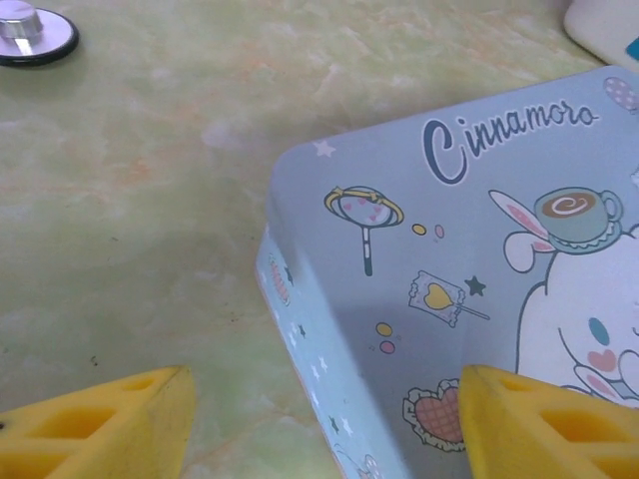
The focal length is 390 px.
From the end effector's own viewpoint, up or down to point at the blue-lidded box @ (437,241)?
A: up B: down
A
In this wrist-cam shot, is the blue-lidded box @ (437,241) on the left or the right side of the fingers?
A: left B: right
B
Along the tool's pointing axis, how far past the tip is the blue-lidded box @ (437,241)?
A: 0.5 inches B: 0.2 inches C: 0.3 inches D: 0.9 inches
D
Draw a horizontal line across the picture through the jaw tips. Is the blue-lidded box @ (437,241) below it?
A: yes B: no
B
